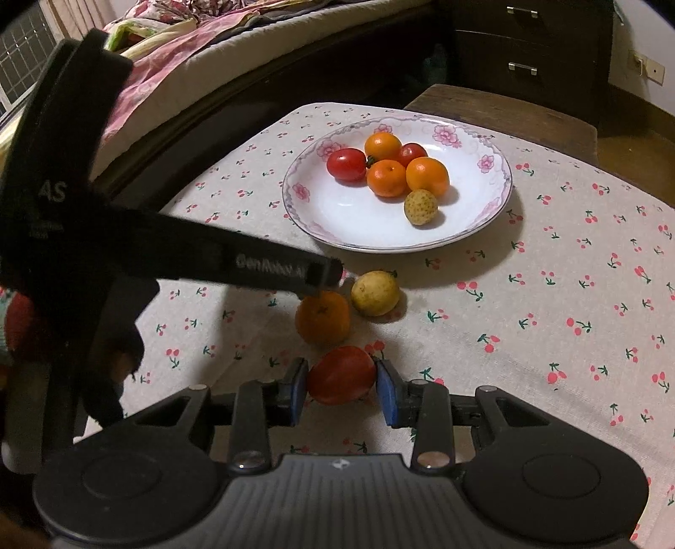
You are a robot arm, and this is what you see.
I'm trying to figure out if the red tomato @ (341, 375) or the flowered white plate @ (498, 194) is closer to the camera. Which? the red tomato
If I'm looking through this camera, how far away is the point at (342, 30)? 46.5 centimeters
Of the point at (395, 404) and the point at (157, 133), which is a longer way from the camera? the point at (157, 133)
Relative to the camera, is the orange @ (323, 317) nearer than the wooden stool @ (506, 114)? True or false? true
Who's farther from the camera here, the bed @ (203, 47) or the point at (149, 257)? the bed @ (203, 47)
depth of the point at (118, 377) 11.7 centimeters
